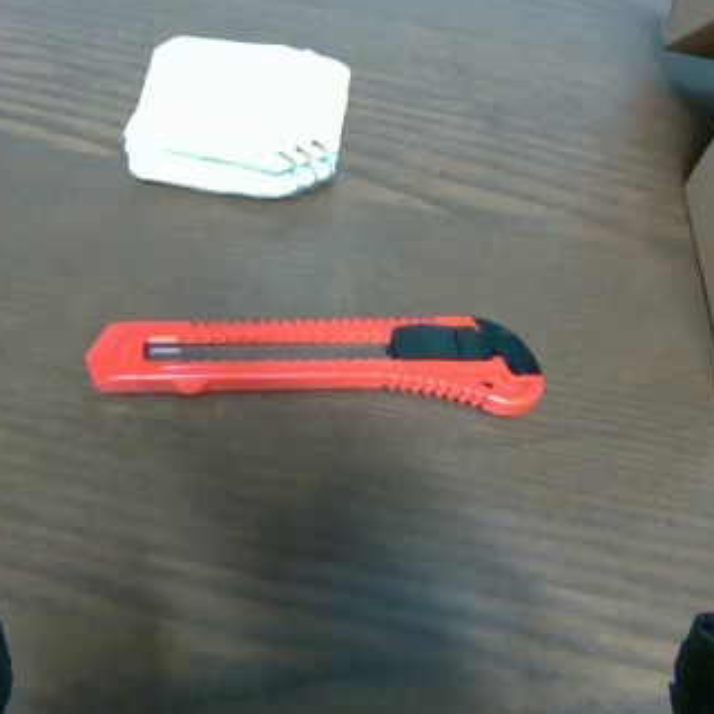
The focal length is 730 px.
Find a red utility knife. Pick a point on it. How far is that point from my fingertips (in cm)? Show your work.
Where the fingertips would meet: at (333, 651), depth ≈ 9.5 cm
Red utility knife: at (458, 360), depth ≈ 24.0 cm
Ahead = object depth - fingertip depth = 24.0 - 9.5 = 14.5 cm
Right of the fingertips ≈ 4.0 cm
Down from the fingertips ≈ -4.5 cm
Distance = sqrt(ahead^2 + right^2 + down^2) = sqrt(14.5^2 + 4.0^2 + (-4.5)^2) = 15.7 cm
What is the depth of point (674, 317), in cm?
28.2
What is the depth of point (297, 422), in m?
0.23
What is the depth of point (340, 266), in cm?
27.1
